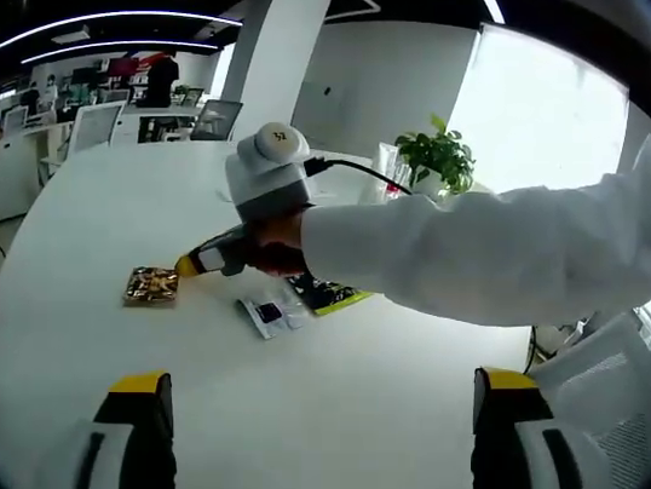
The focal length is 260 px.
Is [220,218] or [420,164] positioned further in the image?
[420,164]

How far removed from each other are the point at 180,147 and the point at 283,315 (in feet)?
2.616

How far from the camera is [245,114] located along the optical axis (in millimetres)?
2493

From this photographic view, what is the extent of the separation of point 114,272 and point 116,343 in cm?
10.8

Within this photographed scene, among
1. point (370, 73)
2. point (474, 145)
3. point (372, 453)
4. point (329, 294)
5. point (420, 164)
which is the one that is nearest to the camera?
point (372, 453)

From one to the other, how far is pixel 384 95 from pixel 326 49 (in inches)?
55.91

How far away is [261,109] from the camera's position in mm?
2577

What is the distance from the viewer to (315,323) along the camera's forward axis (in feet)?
0.895

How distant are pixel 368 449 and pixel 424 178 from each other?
102.8cm

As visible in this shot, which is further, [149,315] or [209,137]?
[209,137]

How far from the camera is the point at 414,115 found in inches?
95.26

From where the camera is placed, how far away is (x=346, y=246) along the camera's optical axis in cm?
18.8

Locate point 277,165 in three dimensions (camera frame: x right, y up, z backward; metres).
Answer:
(-0.038, 0.063, -0.193)

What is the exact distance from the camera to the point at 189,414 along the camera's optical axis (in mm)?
144

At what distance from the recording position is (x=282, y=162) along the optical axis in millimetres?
192

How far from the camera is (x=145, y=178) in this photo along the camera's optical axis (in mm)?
471

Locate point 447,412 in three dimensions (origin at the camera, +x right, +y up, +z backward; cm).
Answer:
(12.8, -17.3, -20.2)

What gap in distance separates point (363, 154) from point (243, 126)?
4.770ft

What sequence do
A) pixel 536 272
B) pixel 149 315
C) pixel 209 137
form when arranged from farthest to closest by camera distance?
pixel 209 137, pixel 149 315, pixel 536 272

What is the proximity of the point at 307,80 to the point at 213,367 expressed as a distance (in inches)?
161.53

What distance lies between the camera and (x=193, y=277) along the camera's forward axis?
0.899 ft

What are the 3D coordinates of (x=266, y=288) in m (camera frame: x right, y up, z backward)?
(-0.071, -0.053, -0.299)
